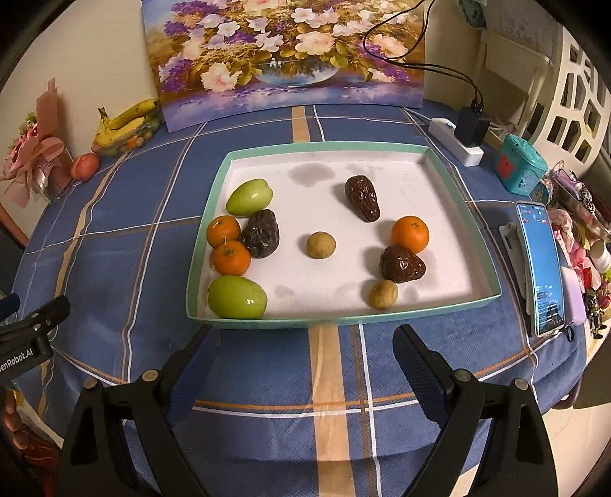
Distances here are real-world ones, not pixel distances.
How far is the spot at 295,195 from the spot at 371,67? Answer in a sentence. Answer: The estimated distance from the spot at 371,67 to the spot at 295,195 is 36.2 centimetres.
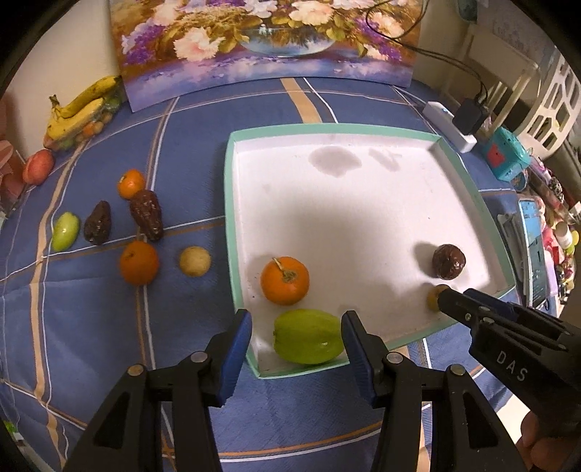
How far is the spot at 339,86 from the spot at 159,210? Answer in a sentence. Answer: The estimated distance from the spot at 159,210 to the spot at 339,86 is 35.9 centimetres.
